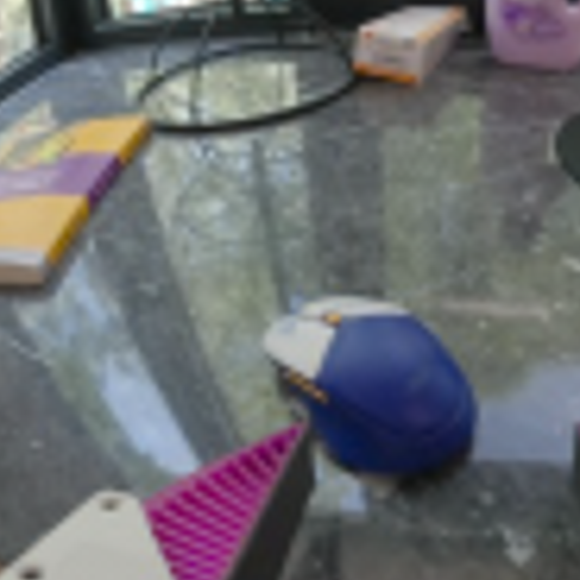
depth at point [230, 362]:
28.6 cm
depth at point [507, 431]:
22.4 cm
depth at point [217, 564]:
9.7 cm
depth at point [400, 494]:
21.3 cm
